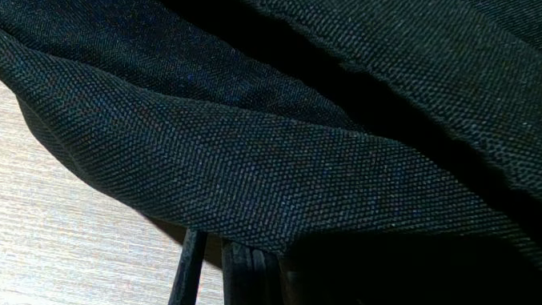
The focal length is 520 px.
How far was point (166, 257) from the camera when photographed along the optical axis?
0.656 ft

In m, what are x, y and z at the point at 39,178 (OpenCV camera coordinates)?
(-0.097, 0.011, 0.206)

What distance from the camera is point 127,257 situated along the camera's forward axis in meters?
0.201

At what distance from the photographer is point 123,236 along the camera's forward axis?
204mm

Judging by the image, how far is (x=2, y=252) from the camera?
0.188 metres

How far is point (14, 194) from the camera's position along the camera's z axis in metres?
0.198

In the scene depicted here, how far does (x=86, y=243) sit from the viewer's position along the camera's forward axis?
197 millimetres

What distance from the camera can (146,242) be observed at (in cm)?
20.5

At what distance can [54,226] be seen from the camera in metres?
0.197

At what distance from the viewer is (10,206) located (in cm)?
19.5
